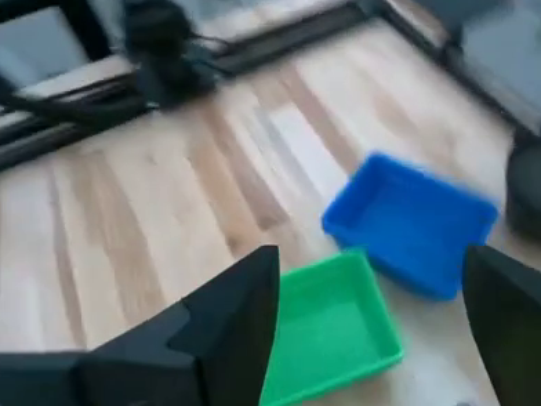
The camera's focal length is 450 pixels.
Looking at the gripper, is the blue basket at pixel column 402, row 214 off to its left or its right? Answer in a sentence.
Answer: With the gripper as reference, the blue basket sits to the right.
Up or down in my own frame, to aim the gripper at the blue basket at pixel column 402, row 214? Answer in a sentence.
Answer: For pointing at the blue basket at pixel column 402, row 214, the required vertical shift in the end effector's frame is down.
